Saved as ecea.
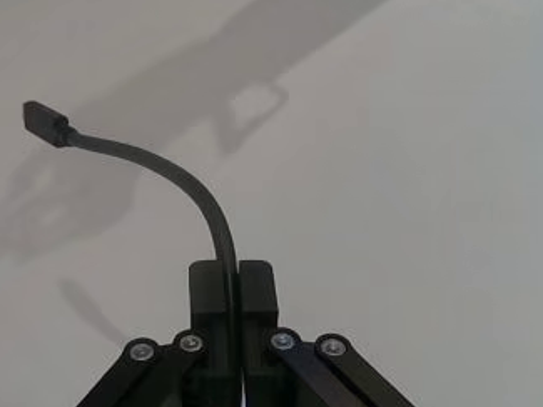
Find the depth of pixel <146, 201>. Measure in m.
0.395 metres
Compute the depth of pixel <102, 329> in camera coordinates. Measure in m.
0.346 metres
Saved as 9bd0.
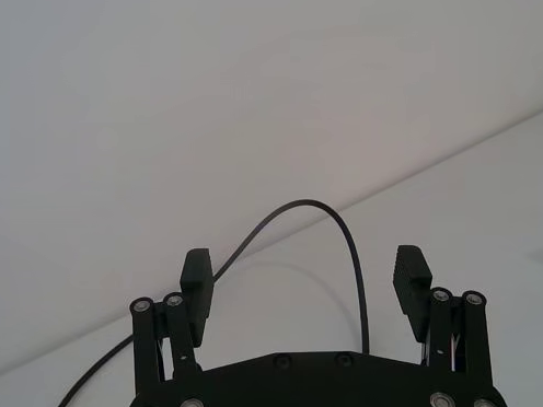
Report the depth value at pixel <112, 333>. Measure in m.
0.431 metres
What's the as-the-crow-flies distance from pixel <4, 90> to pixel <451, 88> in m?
0.493 metres
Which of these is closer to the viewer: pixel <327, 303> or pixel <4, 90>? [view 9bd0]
pixel <4, 90>
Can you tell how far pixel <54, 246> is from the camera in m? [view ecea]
0.409 metres
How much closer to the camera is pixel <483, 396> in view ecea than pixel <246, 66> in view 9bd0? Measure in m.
0.195 metres
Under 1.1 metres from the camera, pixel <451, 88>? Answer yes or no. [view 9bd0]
yes
